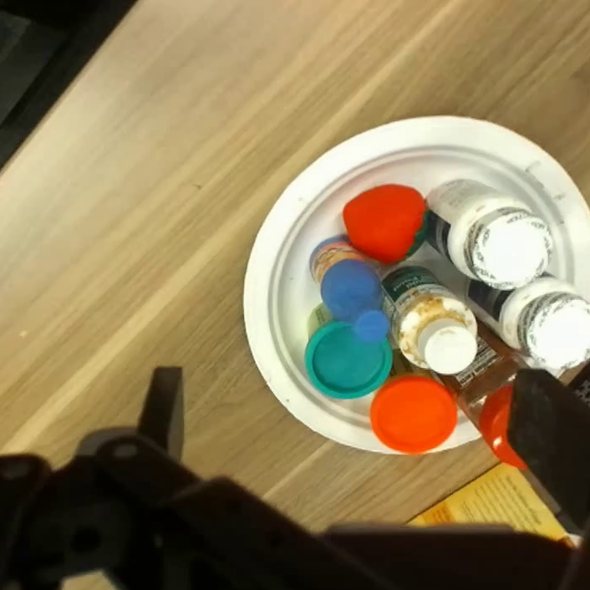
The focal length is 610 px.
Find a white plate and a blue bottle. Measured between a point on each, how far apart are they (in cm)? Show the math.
White plate: pixel (421, 151), depth ≈ 35.4 cm
Blue bottle: pixel (343, 272), depth ≈ 33.2 cm
Offset in the image plane ≈ 8.6 cm
Depth offset = 35.4 - 33.2 = 2.2 cm
Total distance = √(offset in the image plane² + depth offset²) = √(8.6² + 2.2²) = 8.9 cm
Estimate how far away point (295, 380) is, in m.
0.407
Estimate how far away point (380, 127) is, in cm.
34.6
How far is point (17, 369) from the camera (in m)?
0.420
